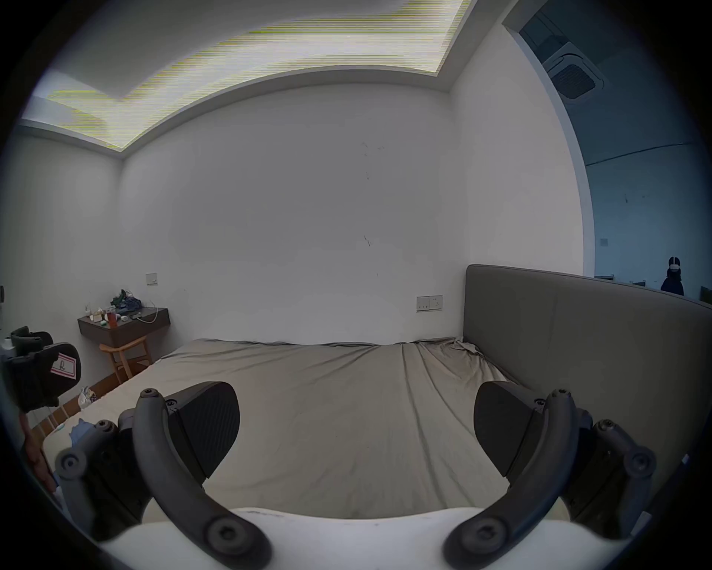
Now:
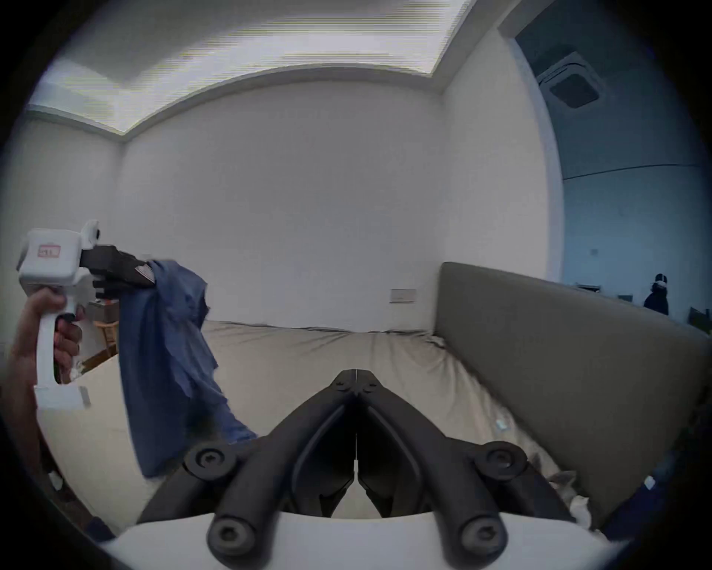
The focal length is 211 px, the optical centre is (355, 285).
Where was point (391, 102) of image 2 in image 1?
[400, 102]
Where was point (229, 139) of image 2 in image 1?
[233, 149]
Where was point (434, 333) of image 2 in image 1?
[464, 339]
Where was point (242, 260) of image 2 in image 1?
[255, 276]
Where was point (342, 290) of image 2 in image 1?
[365, 302]
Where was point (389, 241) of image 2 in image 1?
[412, 246]
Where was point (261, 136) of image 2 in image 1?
[267, 144]
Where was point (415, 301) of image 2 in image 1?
[443, 307]
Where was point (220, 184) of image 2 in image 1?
[226, 197]
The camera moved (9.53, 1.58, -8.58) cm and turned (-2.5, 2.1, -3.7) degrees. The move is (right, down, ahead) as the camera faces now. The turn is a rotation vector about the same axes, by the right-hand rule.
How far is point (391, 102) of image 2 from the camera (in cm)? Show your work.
In image 1: (400, 102)
Lens distortion: too large to triangulate
Depth ≈ 115.2 cm
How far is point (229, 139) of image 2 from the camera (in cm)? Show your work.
In image 1: (233, 149)
Lens distortion: too large to triangulate
Depth ≈ 114.2 cm
